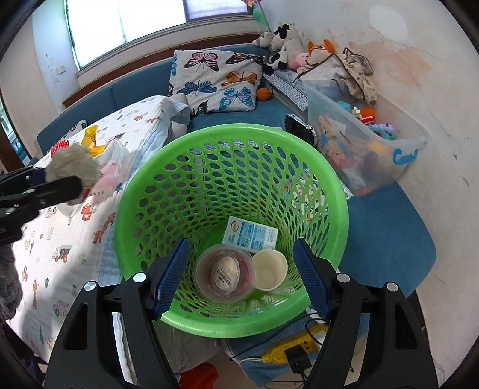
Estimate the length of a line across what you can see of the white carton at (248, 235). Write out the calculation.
Real size ≈ 10.4 cm
Edges: (225, 229), (275, 243)
Size in pixels = √((275 - 225)² + (243 - 229)²) = 52 px
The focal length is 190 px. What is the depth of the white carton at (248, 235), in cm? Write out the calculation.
Depth = focal length × real size / size in pixels = 190 × 10.4 / 52 = 38.0 cm
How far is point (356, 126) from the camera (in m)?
0.401
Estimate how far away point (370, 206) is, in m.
0.488
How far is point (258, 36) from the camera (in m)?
1.112
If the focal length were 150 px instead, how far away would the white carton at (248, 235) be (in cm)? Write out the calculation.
Depth = focal length × real size / size in pixels = 150 × 10.4 / 52 = 30.0 cm
